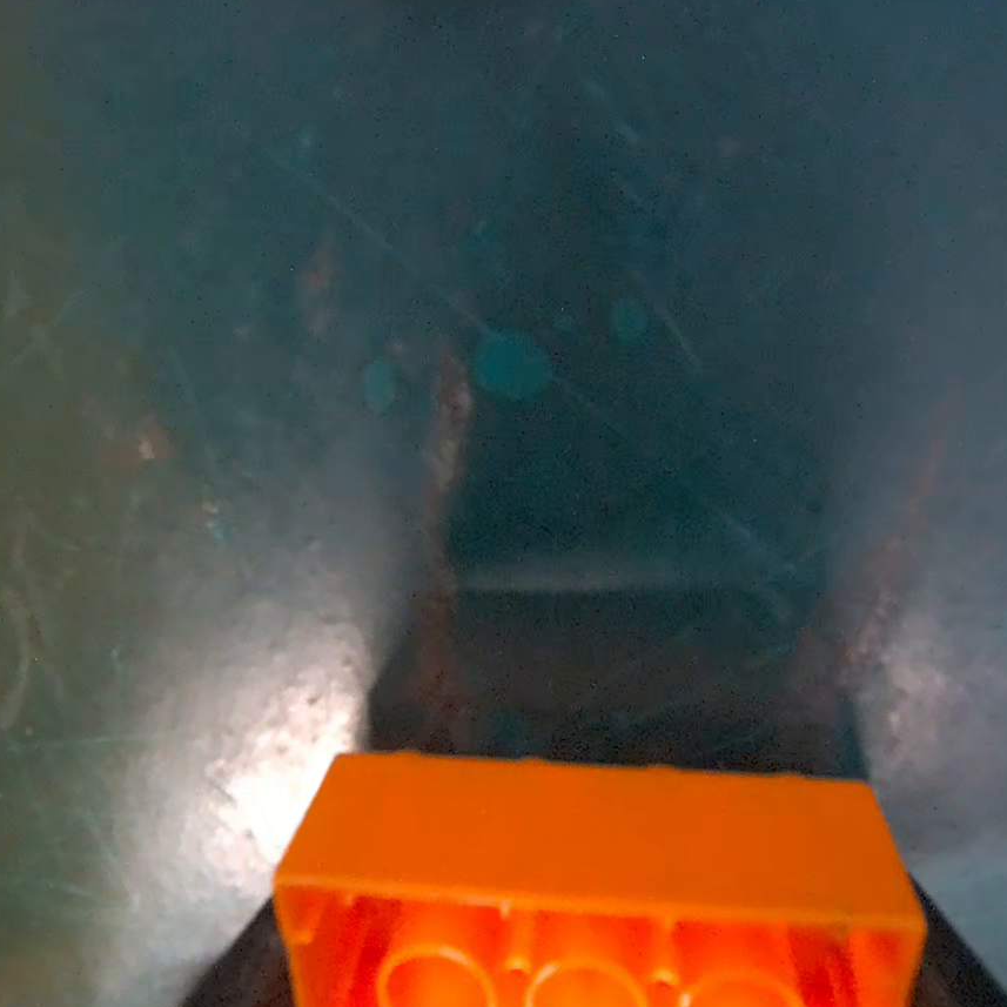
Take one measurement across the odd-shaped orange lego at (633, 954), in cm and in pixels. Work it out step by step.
Actual size ≈ 5.7 cm
Endpoints: (280, 921), (912, 981)
Size in the image = √((912 − 280)² + (981 − 921)²) = 635 px
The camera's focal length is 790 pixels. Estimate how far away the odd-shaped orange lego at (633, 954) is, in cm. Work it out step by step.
Depth = focal length × actual size ÷ size in the image = 790 × 5.7 ÷ 635 = 7.1 cm
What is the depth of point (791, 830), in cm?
7.9
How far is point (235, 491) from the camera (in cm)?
9.2
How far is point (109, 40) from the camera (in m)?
0.078
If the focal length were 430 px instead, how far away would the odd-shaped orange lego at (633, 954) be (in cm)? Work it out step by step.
Depth = focal length × actual size ÷ size in the image = 430 × 5.7 ÷ 635 = 3.9 cm
